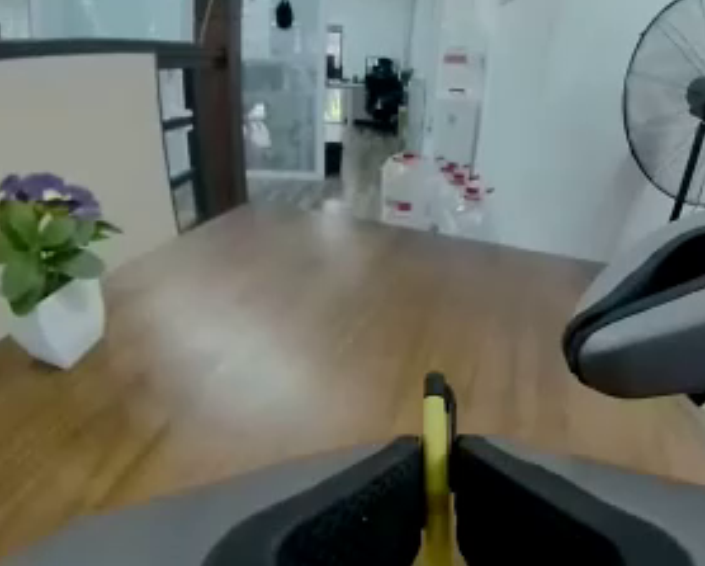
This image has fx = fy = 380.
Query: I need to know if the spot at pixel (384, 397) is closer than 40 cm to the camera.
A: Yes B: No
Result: A
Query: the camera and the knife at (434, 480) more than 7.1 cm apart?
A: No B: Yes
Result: B
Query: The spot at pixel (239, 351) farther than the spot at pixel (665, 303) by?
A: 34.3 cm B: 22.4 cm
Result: B
